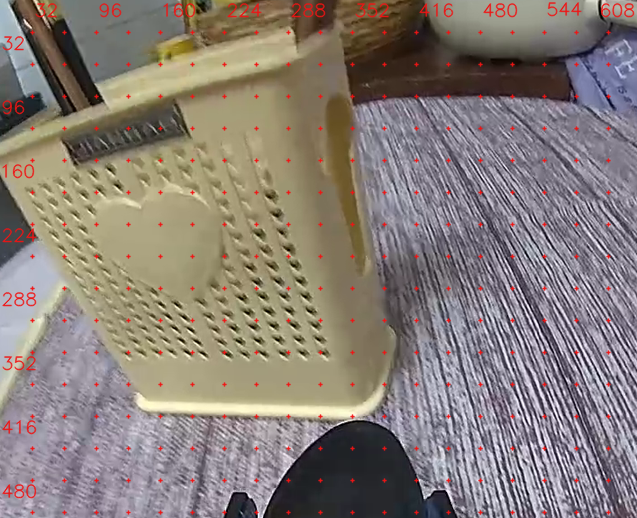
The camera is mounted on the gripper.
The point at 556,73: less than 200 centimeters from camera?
yes
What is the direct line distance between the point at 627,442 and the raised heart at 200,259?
18.1 centimeters
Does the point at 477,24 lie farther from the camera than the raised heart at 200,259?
yes
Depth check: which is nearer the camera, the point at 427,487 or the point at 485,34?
the point at 427,487
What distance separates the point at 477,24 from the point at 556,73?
12.3 centimeters
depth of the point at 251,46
22.3 centimeters
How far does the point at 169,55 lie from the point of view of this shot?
110.2 centimeters
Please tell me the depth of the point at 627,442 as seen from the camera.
18.7 centimeters
